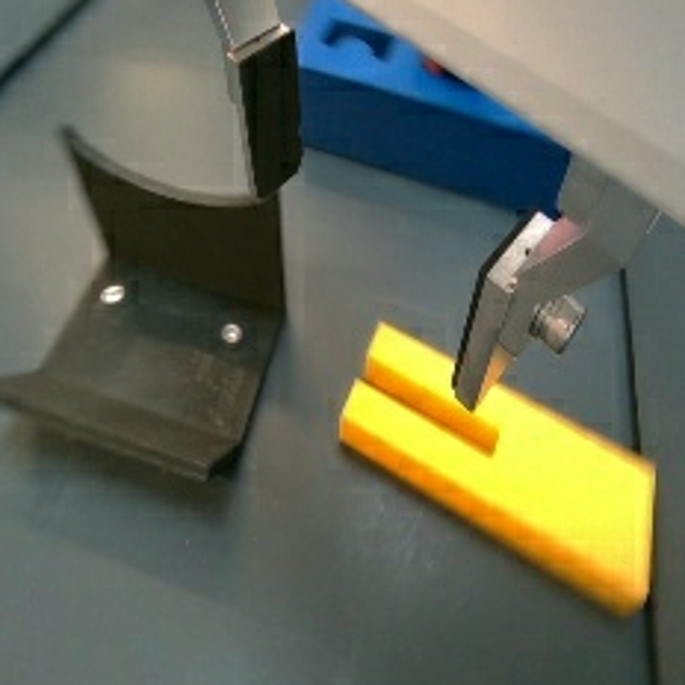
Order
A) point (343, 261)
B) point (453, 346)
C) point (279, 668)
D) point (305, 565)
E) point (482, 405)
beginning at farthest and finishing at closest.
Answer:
point (343, 261), point (453, 346), point (482, 405), point (305, 565), point (279, 668)

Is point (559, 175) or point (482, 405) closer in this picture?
point (482, 405)

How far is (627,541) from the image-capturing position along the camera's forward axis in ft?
0.686

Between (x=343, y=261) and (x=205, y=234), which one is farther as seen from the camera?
(x=343, y=261)

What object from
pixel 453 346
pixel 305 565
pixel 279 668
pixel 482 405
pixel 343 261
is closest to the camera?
pixel 279 668

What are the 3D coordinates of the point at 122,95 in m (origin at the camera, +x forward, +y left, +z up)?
(0.383, 0.183, 0.154)

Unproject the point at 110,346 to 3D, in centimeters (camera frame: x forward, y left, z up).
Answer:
(26.0, 13.2, -0.2)

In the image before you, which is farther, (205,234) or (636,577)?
(205,234)

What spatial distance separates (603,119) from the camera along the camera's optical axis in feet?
0.214

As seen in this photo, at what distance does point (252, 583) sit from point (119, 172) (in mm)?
175

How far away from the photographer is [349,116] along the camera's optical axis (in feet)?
1.101

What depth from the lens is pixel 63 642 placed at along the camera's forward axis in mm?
198

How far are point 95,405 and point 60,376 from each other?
0.039 metres

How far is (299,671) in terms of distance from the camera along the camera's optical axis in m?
0.197

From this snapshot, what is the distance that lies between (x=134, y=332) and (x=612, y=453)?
0.264m

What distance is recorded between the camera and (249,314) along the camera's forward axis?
275mm

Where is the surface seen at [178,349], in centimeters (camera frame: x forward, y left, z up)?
(26.1, 9.3, -0.3)

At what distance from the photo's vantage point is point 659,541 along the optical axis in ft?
0.716

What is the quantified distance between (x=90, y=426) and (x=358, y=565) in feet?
0.433

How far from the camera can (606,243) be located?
90mm

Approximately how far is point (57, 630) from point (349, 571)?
0.131 meters

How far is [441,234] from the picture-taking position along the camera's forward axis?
0.325 meters

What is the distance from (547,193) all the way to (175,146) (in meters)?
0.277
